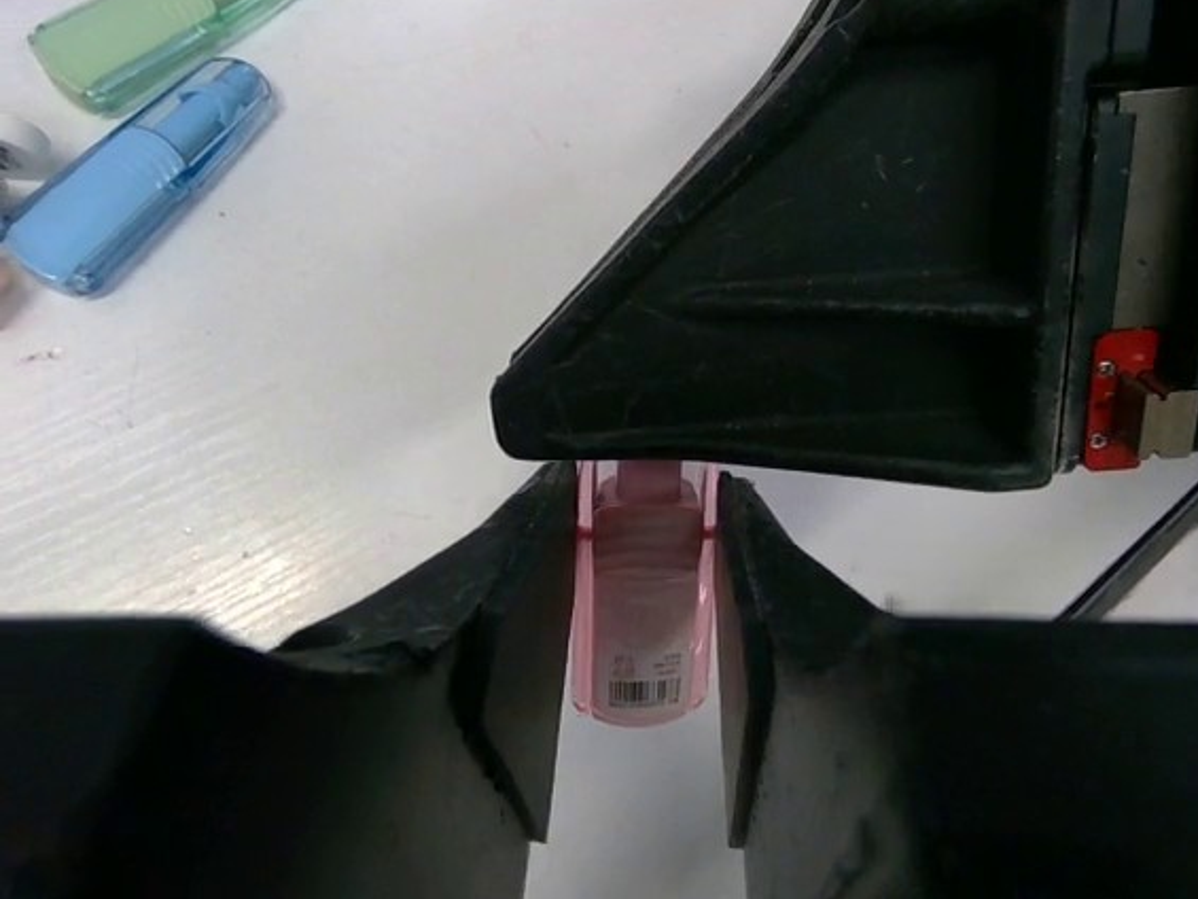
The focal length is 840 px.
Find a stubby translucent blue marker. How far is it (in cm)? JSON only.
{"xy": [81, 232], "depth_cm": 21.8}
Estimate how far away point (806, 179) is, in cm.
11.1
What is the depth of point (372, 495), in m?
0.240
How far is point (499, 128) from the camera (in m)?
0.280
